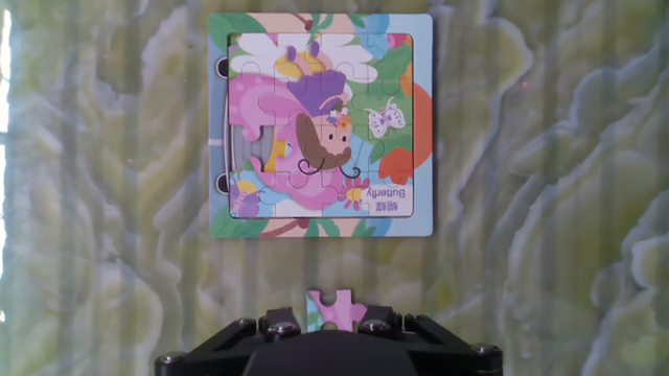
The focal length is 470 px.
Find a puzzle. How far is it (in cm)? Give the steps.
Pixel: (321, 89)
Endpoints: (210, 125), (431, 125)
Span in the image = 431 - 210 = 221 px
Real span ≈ 14.5 cm
Depth = focal length · real span / span in the image = 470 · 14.5 / 221 = 30.8 cm
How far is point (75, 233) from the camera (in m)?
0.31
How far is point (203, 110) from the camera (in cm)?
31.3
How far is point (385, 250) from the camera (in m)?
0.32
